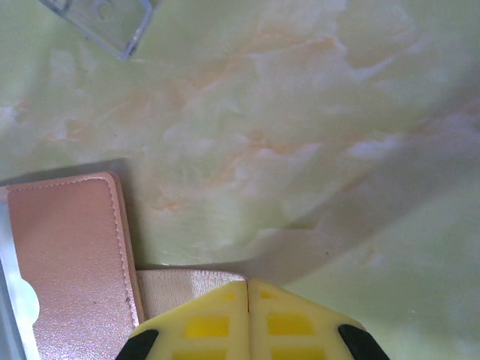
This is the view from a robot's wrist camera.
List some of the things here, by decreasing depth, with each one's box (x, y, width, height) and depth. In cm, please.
1. pink leather card holder: [2, 172, 141, 188]; 12.4 cm
2. clear plastic case: [40, 0, 113, 61]; 11.1 cm

